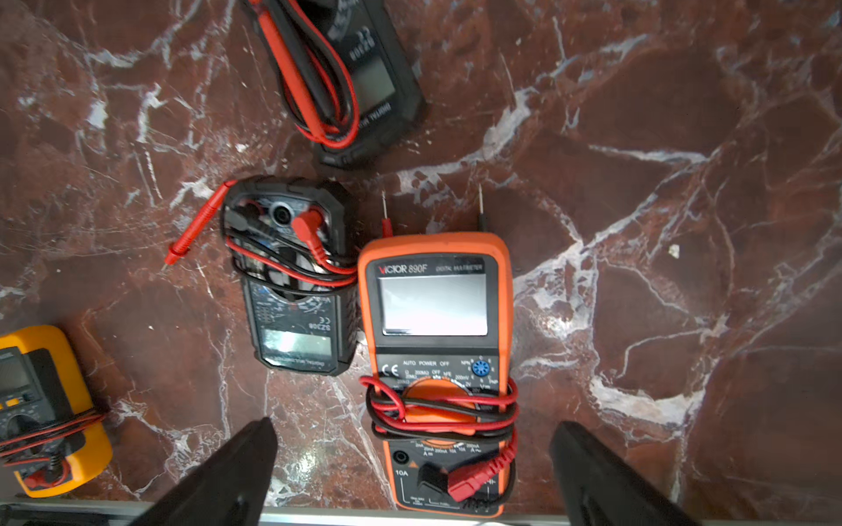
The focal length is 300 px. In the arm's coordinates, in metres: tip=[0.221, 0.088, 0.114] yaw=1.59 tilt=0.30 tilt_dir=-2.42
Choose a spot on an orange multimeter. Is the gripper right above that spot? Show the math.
Orange multimeter: pixel (433, 318)
Where the gripper would land: (437, 334)
Error right in the image ≈ -0.003 m
Error up in the image ≈ 0.008 m
Image right, in the arm's axes = (cos(yaw), sin(yaw)) = (cos(1.59), sin(1.59)) = (-0.019, 1.000)
Image up, in the arm's axes = (-sin(yaw), cos(yaw)) = (-1.000, -0.019)
Move = error right × image right + error up × image up = -0.003 × (-0.019, 1.000) + 0.008 × (-1.000, -0.019) = (-0.008, -0.003) m
Goal = tip + move = (0.221, 0.088) + (-0.008, -0.003) = (0.213, 0.085) m
Length of the move = √((-0.008)² + (-0.003)²) = 0.009 m
Lined up (within 0.02 m)? 0.009 < 0.02, so yes
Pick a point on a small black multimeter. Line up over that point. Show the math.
Small black multimeter: pixel (296, 291)
Where the gripper would land: (437, 334)
Error right in the image ≈ -0.081 m
Error up in the image ≈ 0.019 m
Image right, in the arm's axes = (cos(yaw), sin(yaw)) = (cos(1.59), sin(1.59)) = (-0.019, 1.000)
Image up, in the arm's axes = (-sin(yaw), cos(yaw)) = (-1.000, -0.019)
Move = error right × image right + error up × image up = -0.081 × (-0.019, 1.000) + 0.019 × (-1.000, -0.019) = (-0.017, -0.081) m
Goal = tip + move = (0.221, 0.088) + (-0.017, -0.081) = (0.204, 0.007) m
Length of the move = √((-0.017)² + (-0.081)²) = 0.083 m
Lined up before moving (within 0.02 m)? 0.083 ≥ 0.02, so no
